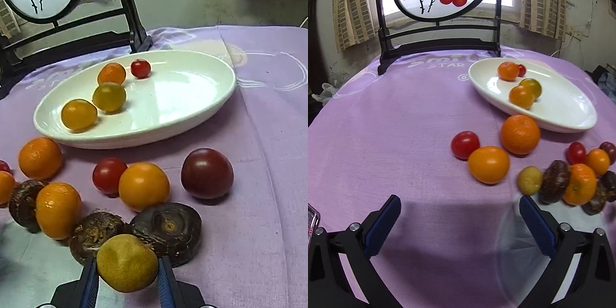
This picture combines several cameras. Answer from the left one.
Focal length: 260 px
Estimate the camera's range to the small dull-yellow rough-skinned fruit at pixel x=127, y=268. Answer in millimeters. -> Approximately 100 millimeters
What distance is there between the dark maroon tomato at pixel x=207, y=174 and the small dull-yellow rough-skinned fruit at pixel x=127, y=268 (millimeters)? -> Approximately 95 millimeters
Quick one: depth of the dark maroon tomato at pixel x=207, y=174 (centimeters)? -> Approximately 17.4 centimeters
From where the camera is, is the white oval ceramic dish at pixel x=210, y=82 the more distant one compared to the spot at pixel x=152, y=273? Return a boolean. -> True
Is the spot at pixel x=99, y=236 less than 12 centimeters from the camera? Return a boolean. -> False
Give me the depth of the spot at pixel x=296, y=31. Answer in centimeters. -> Approximately 47.9 centimeters
